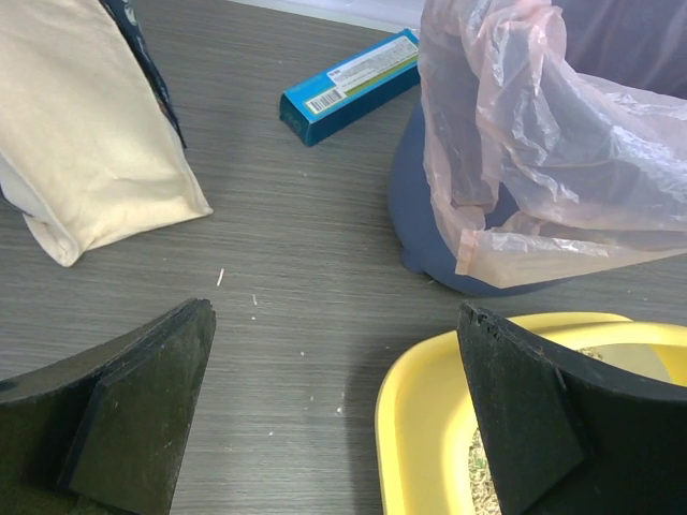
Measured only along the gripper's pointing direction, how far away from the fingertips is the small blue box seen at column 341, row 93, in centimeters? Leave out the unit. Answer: 33.6
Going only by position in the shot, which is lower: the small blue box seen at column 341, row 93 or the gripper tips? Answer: the gripper tips
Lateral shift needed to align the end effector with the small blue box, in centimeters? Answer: right by 0.3
